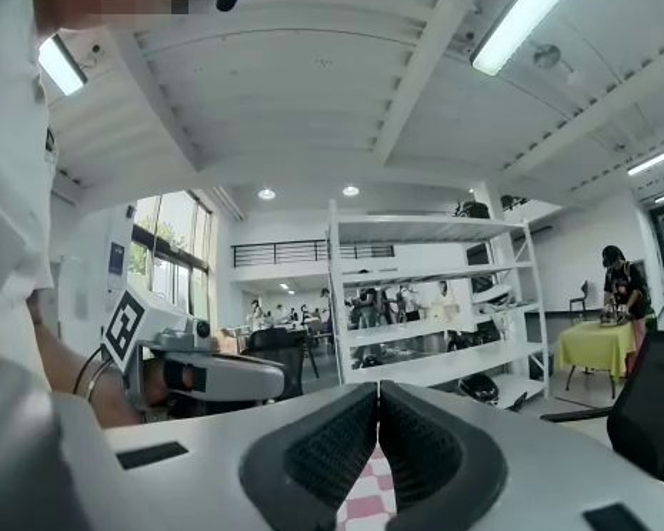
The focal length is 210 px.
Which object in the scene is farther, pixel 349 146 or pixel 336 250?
pixel 349 146

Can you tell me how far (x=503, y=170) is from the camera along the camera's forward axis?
2297 millimetres

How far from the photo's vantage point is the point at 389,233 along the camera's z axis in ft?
5.916

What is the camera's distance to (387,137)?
185.9 centimetres

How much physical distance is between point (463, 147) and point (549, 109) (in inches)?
41.06

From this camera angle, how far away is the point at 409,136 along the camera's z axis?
198.6 centimetres

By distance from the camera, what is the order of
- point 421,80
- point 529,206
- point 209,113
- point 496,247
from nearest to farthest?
1. point 421,80
2. point 209,113
3. point 496,247
4. point 529,206

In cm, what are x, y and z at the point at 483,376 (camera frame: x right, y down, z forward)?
(137.4, 104.4, 153.4)

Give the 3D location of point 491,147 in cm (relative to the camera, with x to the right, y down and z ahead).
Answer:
(181.6, -145.9, 194.0)

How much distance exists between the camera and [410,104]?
53.46 inches

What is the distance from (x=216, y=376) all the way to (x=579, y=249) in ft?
19.264

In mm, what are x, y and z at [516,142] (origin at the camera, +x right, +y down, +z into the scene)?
(2060, -1521, 1758)

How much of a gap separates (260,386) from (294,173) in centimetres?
237.0

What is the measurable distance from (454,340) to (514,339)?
0.715m

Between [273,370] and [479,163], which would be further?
[479,163]

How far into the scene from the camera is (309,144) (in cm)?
213.0

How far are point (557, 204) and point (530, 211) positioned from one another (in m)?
0.947

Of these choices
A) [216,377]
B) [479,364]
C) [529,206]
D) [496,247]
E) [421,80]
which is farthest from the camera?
[529,206]

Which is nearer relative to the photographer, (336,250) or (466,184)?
(336,250)

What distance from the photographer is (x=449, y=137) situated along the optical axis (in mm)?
1925

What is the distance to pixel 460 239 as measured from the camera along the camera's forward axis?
6.821 feet

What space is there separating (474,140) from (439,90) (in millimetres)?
864

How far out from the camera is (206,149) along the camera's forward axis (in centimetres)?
202.8
